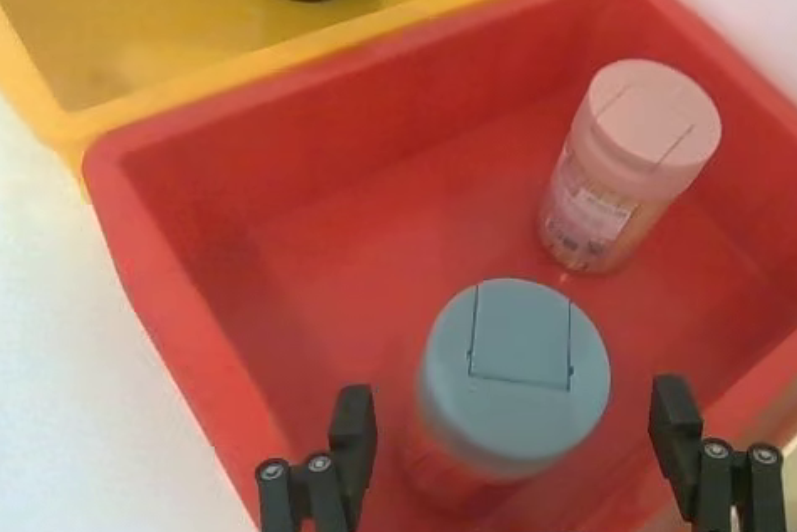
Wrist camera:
Query: In the real world, how wide is the pink jar? Measure in millimetres. Digits only.
Result: 44
Query: Check the length of the pink jar. Measure in millimetres. Digits only.
Result: 87
Query: camera to the pink jar distance pls
Measure in millimetres. Digits only.
Result: 225
